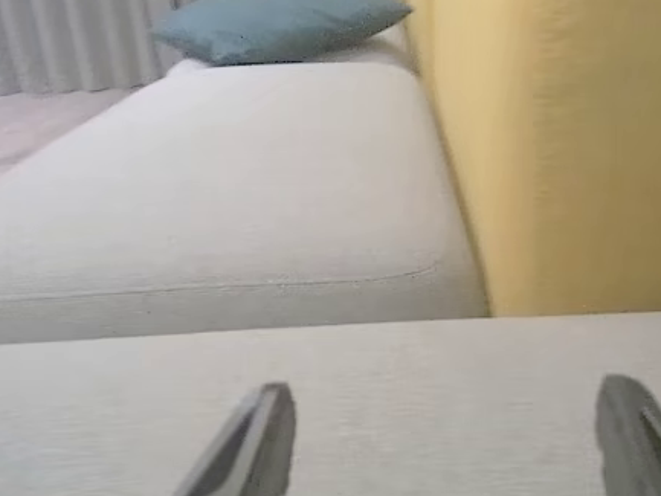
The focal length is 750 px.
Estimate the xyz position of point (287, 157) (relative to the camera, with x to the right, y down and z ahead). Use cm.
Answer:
(-4.5, -9.8, 87.5)

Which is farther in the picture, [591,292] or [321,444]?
[591,292]

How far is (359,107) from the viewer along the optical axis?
1157 mm

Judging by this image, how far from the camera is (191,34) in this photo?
1793mm

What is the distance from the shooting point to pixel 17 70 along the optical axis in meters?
3.927

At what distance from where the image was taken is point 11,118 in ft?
10.999

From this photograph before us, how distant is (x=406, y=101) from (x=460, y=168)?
0.412 m

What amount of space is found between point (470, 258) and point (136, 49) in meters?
3.440

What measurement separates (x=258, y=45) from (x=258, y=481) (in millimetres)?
1655

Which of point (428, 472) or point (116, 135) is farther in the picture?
point (116, 135)

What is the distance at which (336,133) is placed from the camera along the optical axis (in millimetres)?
995

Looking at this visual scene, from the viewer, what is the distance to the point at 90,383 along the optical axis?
406 millimetres

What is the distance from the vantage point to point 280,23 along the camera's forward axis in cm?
170.9

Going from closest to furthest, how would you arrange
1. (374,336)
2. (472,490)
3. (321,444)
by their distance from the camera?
(472,490) → (321,444) → (374,336)

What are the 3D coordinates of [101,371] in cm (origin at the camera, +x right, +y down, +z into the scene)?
(-12.2, 6.8, 42.1)

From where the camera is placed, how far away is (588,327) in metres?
0.430

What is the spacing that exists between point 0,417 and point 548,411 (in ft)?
0.860

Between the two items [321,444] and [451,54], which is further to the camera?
[451,54]

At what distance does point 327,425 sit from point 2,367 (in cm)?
20.8

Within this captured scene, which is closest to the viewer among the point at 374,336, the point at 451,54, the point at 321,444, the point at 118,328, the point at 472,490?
the point at 472,490

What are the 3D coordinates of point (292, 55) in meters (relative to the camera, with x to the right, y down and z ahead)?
(-0.075, -0.410, 1.718)

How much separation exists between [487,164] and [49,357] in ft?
1.247

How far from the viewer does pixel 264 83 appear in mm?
1409
